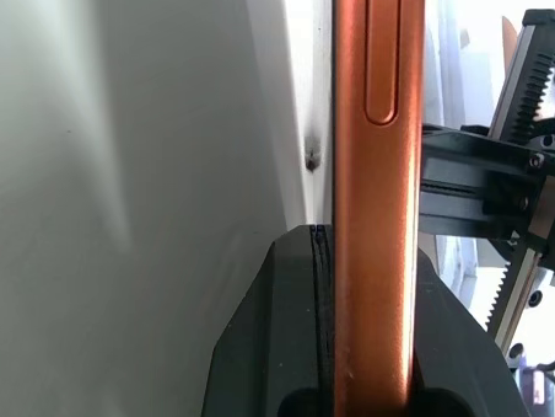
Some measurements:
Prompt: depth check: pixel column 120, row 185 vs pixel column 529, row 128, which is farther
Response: Pixel column 529, row 128

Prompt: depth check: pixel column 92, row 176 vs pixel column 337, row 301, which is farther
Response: Pixel column 92, row 176

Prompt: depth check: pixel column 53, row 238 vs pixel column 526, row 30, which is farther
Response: Pixel column 526, row 30

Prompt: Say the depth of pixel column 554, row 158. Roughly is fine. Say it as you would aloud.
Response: Six inches

